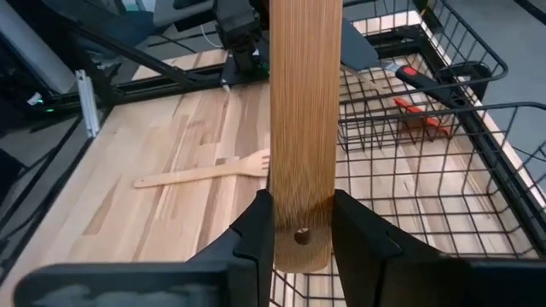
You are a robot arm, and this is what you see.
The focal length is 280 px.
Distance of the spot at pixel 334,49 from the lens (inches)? The depth of the spot at pixel 334,49 is 3.3 inches.
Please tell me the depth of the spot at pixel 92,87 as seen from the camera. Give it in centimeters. Along the camera's viewing axis, the spot at pixel 92,87 is 64.0 centimeters out.
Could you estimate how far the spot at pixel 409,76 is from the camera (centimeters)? The spot at pixel 409,76 has a depth from the camera of 42.0 centimeters.
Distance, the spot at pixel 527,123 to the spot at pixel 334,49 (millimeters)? The segment joining the spot at pixel 527,123 and the spot at pixel 334,49 has a length of 1846 millimeters.
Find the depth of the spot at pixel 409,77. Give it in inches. The camera is separated from the spot at pixel 409,77 by 16.5 inches.
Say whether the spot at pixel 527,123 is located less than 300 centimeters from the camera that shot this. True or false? true
